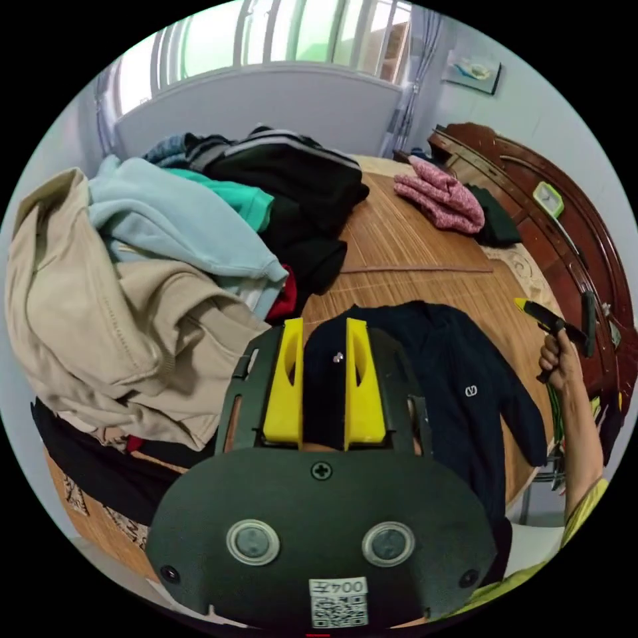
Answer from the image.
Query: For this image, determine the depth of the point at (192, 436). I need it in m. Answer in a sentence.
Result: From the lens, the point at (192, 436) is about 0.249 metres away.
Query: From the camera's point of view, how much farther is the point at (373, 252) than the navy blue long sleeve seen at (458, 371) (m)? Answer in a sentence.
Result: The point at (373, 252) sits deeper in the scene than the navy blue long sleeve seen at (458, 371), by 0.171 metres.
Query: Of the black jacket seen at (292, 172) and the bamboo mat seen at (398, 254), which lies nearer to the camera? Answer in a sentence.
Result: The nearer to the camera, of the black jacket seen at (292, 172) and the bamboo mat seen at (398, 254), is the black jacket.
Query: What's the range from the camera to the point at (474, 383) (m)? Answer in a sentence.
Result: By my estimate, the point at (474, 383) is 0.381 metres from the camera.
